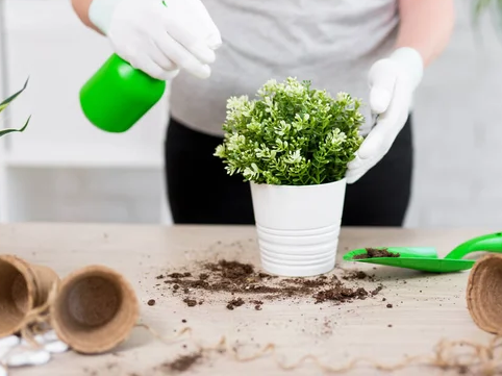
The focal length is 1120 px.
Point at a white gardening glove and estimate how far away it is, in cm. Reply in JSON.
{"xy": [387, 106], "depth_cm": 150.5}
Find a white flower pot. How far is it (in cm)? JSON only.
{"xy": [298, 226], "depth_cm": 140.8}
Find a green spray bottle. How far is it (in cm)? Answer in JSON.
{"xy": [119, 95], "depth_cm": 141.3}
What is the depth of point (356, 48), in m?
1.77
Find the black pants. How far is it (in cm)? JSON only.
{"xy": [233, 194], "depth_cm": 182.5}
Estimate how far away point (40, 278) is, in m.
1.20
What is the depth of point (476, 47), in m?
2.53
